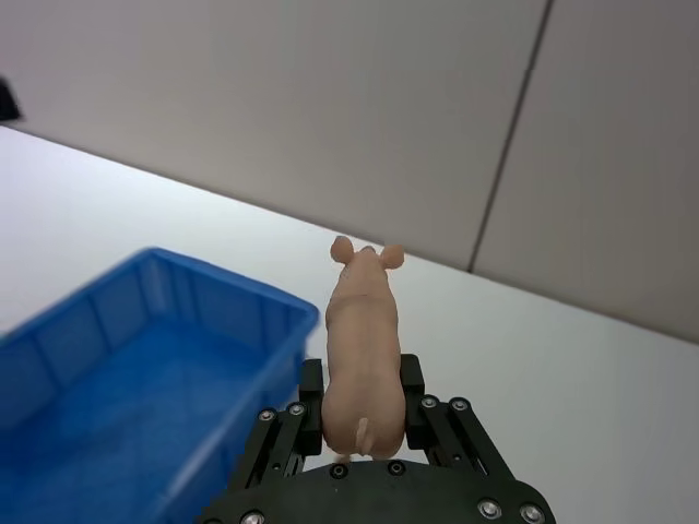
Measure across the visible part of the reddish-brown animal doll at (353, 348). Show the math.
True size ≈ 2.6 cm
Opposite edges: (328, 348), (399, 348)
Size in pixels = 399 - 328 = 71 px
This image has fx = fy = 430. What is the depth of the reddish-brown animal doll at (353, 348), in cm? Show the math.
Distance = focal length · true size / size in pixels = 430 · 2.6 / 71 = 15.7 cm
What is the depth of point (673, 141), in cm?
36.6
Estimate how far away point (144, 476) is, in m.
0.286
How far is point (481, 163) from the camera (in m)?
0.450
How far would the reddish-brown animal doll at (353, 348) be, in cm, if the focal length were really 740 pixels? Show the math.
Distance = focal length · true size / size in pixels = 740 · 2.6 / 71 = 27.1 cm
